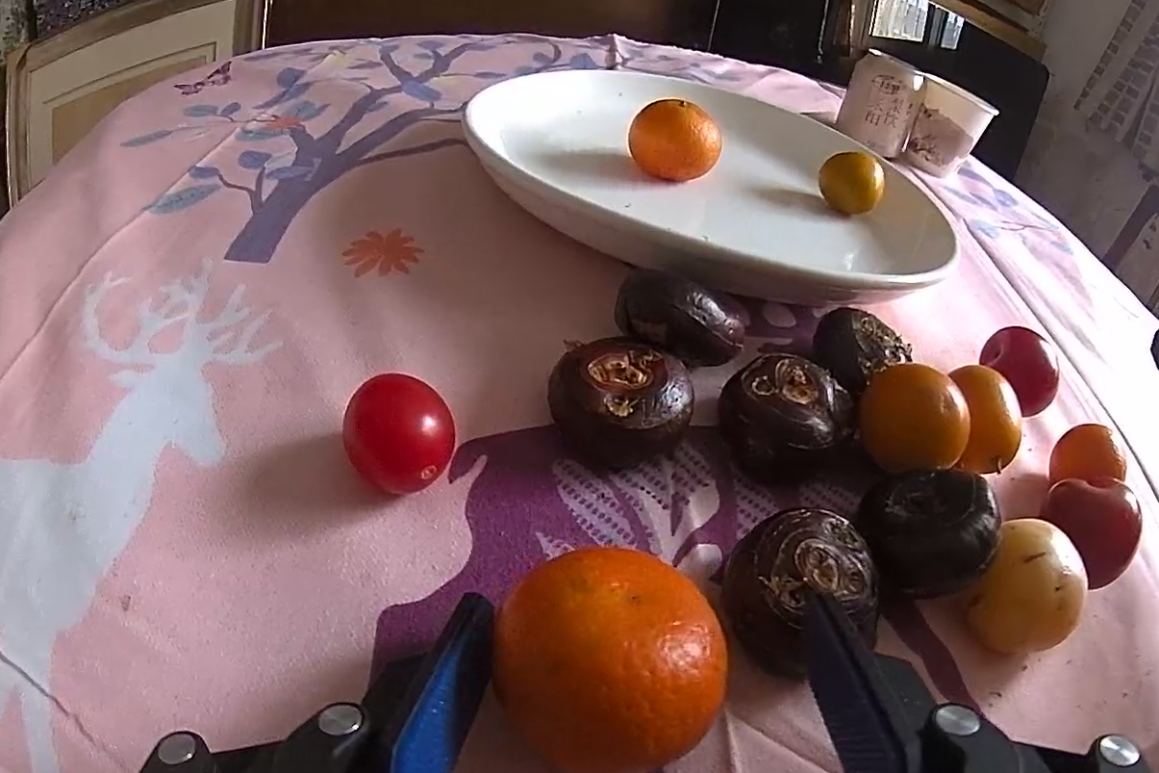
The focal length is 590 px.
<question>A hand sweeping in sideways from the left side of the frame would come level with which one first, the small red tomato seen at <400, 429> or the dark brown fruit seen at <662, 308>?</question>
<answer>the small red tomato</answer>
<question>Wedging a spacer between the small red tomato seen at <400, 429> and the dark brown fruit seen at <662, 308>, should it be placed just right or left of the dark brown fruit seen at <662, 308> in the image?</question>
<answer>left</answer>
